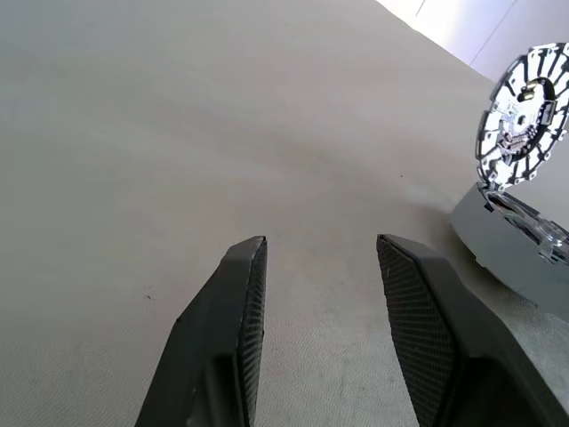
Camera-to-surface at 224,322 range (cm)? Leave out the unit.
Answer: 6.6
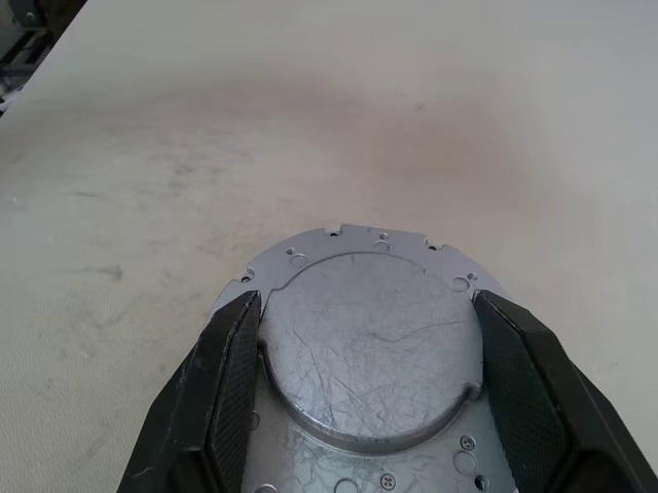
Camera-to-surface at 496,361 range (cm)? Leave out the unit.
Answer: 8.9
